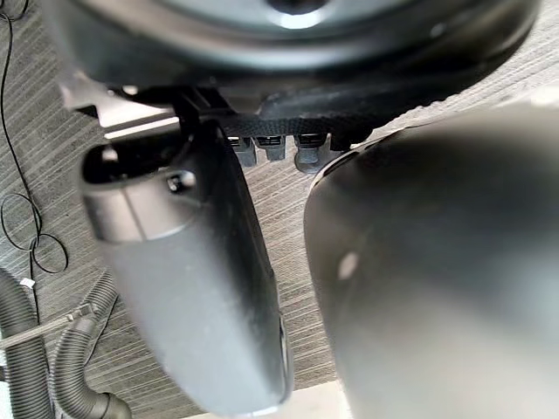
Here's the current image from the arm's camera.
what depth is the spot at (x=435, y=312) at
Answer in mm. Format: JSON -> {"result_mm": 58}
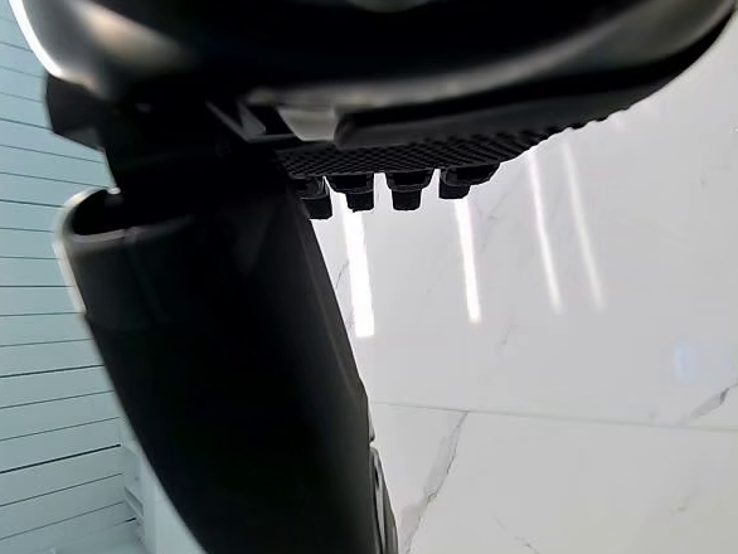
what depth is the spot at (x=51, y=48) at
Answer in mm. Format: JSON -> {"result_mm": 48}
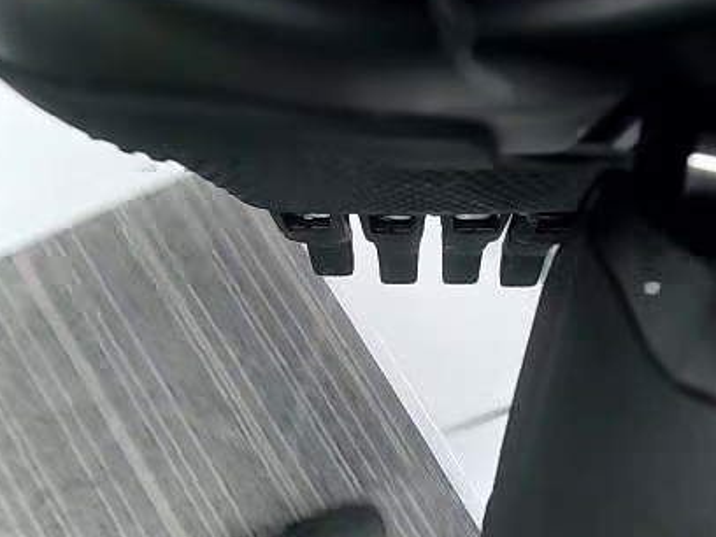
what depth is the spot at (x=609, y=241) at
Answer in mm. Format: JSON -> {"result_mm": 51}
